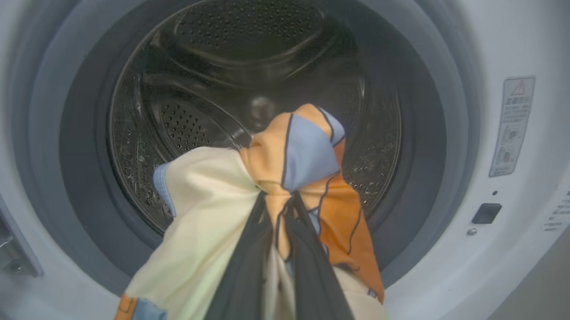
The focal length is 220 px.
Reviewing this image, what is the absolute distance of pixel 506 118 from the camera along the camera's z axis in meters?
0.140

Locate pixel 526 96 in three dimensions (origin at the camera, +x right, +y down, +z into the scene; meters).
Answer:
(0.156, -0.038, 0.133)

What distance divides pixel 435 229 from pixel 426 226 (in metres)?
0.012

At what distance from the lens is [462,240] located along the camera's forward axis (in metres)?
0.192

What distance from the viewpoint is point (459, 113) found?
0.434 ft

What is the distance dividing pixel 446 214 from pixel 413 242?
0.035 metres

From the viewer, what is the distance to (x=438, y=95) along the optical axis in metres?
0.128

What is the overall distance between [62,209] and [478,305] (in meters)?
0.396

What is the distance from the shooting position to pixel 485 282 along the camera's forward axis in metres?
0.205

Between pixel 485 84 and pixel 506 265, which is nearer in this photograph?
pixel 485 84

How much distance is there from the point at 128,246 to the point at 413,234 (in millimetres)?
261

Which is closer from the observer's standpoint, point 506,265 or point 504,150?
point 504,150

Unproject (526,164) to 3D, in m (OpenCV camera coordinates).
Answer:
(0.185, 0.007, 0.158)

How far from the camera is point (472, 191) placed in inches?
6.59

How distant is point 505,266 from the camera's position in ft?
0.653

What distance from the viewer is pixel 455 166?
0.501 ft

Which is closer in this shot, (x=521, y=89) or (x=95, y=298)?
(x=521, y=89)

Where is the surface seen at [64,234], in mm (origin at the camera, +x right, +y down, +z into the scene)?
(-159, 58, 152)

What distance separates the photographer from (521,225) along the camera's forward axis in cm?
17.6

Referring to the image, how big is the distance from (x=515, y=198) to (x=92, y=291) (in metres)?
0.352

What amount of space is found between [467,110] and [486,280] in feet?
0.609
